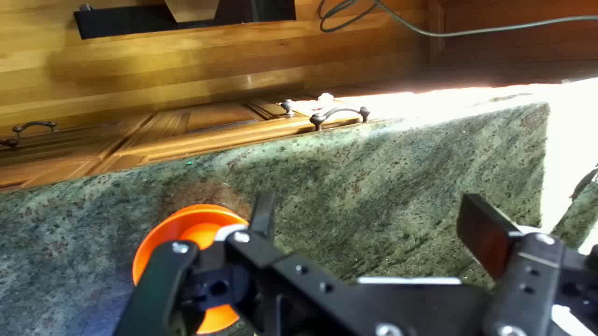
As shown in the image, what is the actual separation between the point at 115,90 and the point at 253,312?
3.926 feet

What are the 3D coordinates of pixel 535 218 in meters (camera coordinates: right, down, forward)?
(0.330, 0.070, 0.484)

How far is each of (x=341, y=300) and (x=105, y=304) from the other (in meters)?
0.360

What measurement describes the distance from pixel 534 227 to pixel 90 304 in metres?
0.565

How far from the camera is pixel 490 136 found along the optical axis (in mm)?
427

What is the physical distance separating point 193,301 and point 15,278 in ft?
1.049

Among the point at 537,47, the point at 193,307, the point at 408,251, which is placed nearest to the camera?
the point at 193,307

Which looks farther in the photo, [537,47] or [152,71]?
[152,71]

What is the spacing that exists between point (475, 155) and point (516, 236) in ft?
1.115

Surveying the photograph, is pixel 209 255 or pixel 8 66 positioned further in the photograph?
pixel 8 66

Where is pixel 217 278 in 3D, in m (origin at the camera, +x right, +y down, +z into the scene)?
(-0.027, 0.036, 0.112)

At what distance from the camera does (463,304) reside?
0.287 ft

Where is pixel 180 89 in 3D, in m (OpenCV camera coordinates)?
(-0.410, -0.271, 1.158)

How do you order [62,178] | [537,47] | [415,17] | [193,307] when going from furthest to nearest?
[415,17] → [537,47] → [62,178] → [193,307]

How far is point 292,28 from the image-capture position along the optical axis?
119.7 cm

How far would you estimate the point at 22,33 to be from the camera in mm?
1004

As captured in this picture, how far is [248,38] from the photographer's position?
1.169 meters

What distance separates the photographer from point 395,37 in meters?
1.304

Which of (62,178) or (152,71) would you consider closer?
(62,178)

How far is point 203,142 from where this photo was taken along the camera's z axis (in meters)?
0.407

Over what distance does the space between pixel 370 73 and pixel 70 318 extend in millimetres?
1215

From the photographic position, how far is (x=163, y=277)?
94 millimetres

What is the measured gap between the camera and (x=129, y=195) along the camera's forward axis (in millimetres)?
329
